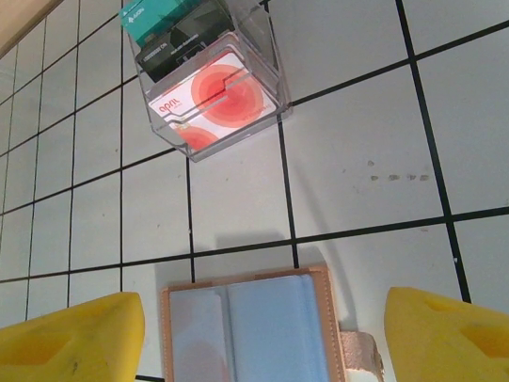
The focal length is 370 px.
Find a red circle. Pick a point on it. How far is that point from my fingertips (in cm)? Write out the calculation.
Where the fingertips would meet: at (261, 310), depth ~ 9.3 cm
Red circle: at (238, 107), depth ~ 27.8 cm
Ahead = object depth - fingertip depth = 27.8 - 9.3 = 18.5 cm
Right of the fingertips ~ -1.3 cm
Down from the fingertips ~ -8.3 cm
Total distance = sqrt(ahead**2 + right**2 + down**2) = sqrt(18.5**2 + (-1.3)**2 + (-8.3)**2) = 20.3 cm
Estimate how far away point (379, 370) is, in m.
0.211
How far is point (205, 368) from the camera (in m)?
0.276
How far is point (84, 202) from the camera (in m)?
0.428
